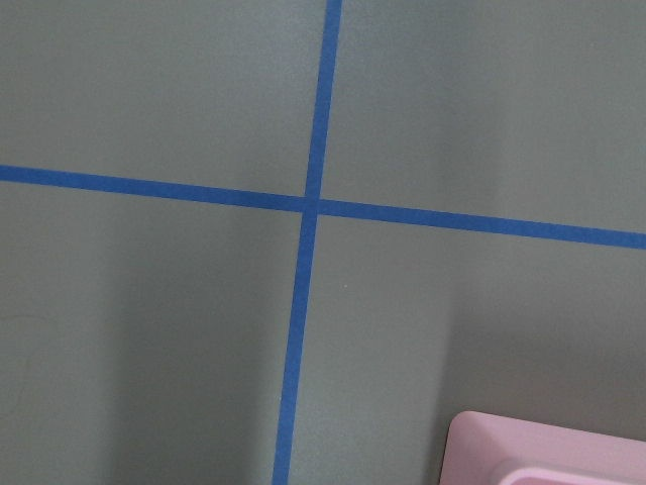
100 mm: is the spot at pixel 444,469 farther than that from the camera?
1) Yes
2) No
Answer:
1
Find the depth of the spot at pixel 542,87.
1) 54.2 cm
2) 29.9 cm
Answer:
2
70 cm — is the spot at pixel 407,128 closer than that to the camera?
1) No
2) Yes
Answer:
2
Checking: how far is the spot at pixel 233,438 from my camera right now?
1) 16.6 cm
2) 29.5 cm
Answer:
2
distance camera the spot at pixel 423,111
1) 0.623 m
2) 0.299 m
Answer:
2
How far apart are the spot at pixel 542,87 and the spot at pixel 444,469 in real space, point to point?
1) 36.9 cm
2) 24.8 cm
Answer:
2
